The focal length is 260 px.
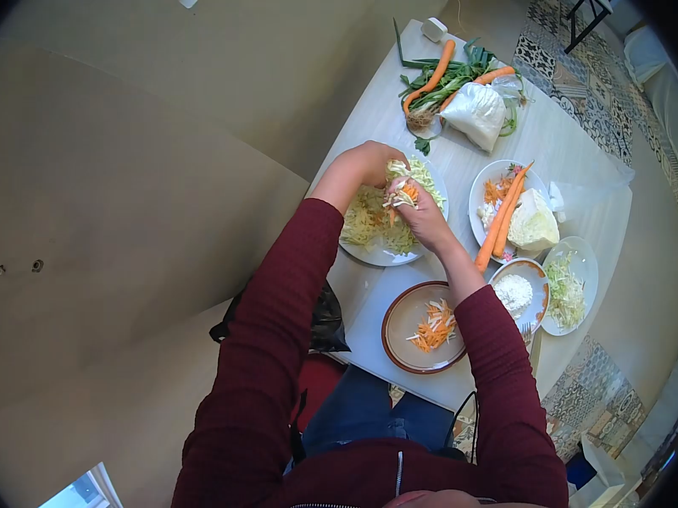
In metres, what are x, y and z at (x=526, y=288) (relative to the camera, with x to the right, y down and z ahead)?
(0.391, 0.068, 0.434)

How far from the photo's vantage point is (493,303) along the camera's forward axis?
0.318 meters

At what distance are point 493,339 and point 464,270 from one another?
0.108m

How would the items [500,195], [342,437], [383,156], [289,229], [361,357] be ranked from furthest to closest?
[361,357], [500,195], [342,437], [383,156], [289,229]

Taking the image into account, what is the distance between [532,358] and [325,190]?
0.607 m

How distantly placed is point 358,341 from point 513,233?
37.8 cm

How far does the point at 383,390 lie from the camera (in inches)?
23.10

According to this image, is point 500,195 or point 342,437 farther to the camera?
point 500,195

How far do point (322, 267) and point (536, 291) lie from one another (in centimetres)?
45.7

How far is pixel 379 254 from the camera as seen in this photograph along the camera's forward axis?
48.2 cm

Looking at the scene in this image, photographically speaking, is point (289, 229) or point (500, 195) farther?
point (500, 195)

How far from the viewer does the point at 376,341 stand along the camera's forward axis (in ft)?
1.684

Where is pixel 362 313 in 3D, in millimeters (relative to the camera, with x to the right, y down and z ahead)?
(48, 119, 513)

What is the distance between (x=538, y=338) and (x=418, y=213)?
45.1 centimetres

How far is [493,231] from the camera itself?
41.7 centimetres

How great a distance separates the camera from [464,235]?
46.8 centimetres

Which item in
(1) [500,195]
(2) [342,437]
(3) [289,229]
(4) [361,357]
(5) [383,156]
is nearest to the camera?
(3) [289,229]

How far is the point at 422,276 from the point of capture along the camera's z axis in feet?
1.587

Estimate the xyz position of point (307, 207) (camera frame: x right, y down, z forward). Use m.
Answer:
(-0.036, -0.054, 0.300)

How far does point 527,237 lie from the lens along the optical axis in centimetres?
38.2

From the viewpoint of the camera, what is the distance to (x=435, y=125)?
45.5cm

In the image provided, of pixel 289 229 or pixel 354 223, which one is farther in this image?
pixel 354 223

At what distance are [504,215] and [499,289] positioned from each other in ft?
0.469
